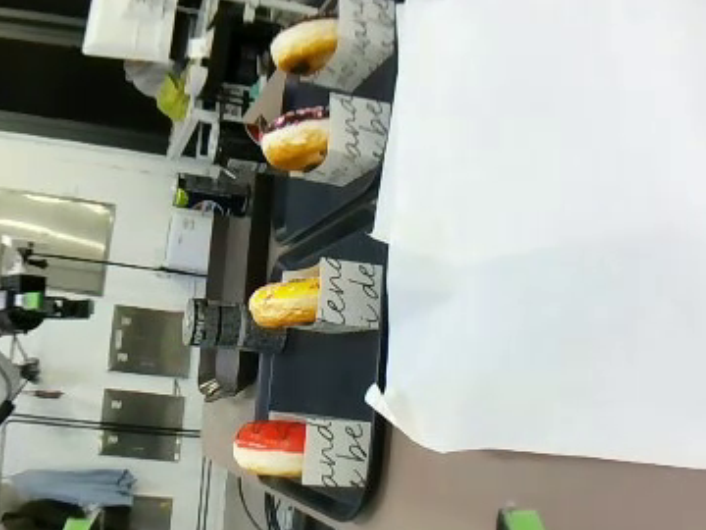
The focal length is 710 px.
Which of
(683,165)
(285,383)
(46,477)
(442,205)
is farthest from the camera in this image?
(46,477)

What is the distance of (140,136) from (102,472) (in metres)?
1.304

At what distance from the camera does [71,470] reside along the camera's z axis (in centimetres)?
231.9

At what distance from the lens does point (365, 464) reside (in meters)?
0.515

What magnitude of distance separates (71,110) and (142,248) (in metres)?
0.664

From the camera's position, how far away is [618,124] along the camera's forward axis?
297 mm

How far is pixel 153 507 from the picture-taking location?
238.2 cm

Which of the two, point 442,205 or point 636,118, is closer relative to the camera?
point 636,118

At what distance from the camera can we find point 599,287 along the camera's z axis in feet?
0.976

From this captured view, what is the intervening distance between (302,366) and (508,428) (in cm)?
33.0

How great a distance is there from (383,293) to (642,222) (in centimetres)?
26.3

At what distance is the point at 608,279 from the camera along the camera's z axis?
29.2 cm

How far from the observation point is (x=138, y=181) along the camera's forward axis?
266.5 centimetres

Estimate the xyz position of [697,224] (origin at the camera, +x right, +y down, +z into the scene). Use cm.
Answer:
(12.9, -1.7, 24.7)

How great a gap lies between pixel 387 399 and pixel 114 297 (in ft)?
7.043

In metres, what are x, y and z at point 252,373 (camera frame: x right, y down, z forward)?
(-0.110, 0.119, 0.774)

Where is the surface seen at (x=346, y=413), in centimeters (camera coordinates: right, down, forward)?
(-0.4, 11.7, 56.2)

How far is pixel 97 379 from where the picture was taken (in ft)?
7.754

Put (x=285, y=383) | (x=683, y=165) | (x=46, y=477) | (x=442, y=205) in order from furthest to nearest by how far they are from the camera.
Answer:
(x=46, y=477) → (x=285, y=383) → (x=442, y=205) → (x=683, y=165)

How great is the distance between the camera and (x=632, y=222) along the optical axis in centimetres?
28.3

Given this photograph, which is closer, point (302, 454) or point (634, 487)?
point (634, 487)

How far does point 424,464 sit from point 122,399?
2.127m

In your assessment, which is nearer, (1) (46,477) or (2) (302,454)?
(2) (302,454)
